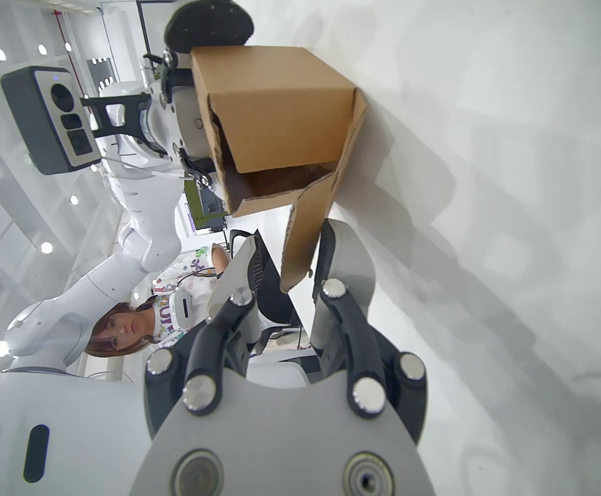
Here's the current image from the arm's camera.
direct distance the spot at 430,378–the spot at 446,420 (m): 0.025
camera proximity the spot at 517,268 vs the spot at 374,91: spot at 517,268
depth of the spot at 430,378 (m): 0.123
